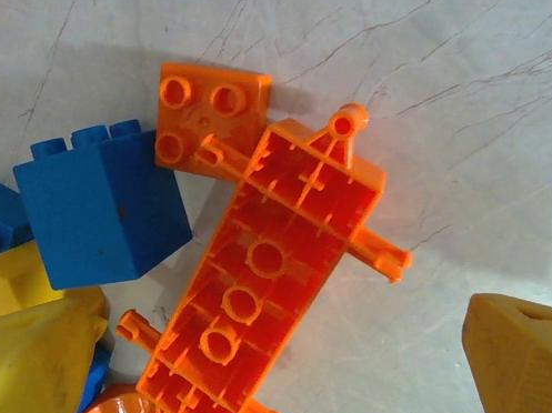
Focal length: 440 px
To get the smooth blue cube @ [106, 214] over to the square studded orange brick @ [204, 101], would it have to go right or left in the image?
Options: right | left
=> right
Based on the photo, is the smooth blue cube @ [106, 214] too wide to grip with fingers that open to 7 centimetres?
Options: No | Yes
=> No
in the picture, is the smooth blue cube @ [106, 214] down or up relative to the square studded orange brick @ [204, 101]?
Options: up | down
=> down
